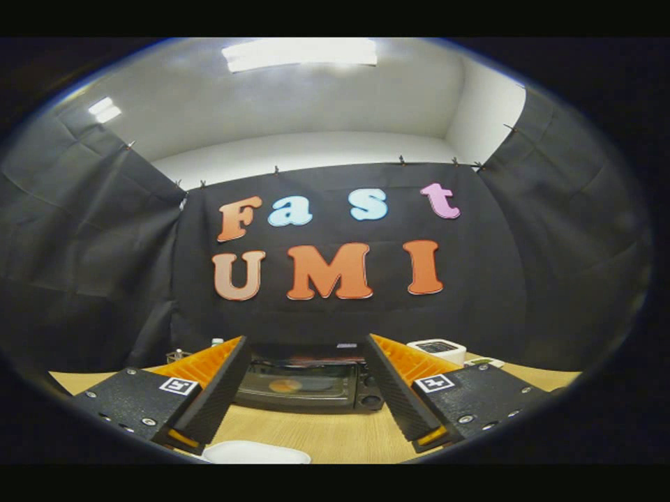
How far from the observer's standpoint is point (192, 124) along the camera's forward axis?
1.73 metres

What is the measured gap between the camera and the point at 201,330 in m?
0.95

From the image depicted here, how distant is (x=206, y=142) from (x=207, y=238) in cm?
183.0

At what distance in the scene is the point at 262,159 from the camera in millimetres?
2009

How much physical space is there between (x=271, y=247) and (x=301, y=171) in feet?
1.65

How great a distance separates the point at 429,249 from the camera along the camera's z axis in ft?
3.08

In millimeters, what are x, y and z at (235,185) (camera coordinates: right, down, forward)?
(-554, -435, 1165)

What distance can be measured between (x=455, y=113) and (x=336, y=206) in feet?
7.34

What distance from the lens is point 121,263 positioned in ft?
2.33

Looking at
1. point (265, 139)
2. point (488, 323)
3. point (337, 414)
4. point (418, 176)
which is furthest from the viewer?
point (265, 139)

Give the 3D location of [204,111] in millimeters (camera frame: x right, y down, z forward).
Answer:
(-1260, -1677, 1622)

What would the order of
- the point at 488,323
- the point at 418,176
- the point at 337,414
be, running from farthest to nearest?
the point at 418,176 > the point at 488,323 > the point at 337,414

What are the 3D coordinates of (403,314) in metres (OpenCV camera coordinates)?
(0.287, 0.290, 0.873)

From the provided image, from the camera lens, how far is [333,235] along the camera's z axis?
3.303ft

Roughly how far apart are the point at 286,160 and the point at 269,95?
32.70 inches

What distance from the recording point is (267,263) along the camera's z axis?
100.0 cm

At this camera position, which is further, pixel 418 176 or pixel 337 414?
pixel 418 176

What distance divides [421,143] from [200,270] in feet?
8.18

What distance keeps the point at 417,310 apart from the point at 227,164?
221.8 cm

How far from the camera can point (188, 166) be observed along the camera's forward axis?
1.99 meters

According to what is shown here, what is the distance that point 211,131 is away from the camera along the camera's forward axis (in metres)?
1.90

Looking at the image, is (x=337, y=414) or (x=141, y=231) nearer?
(x=337, y=414)
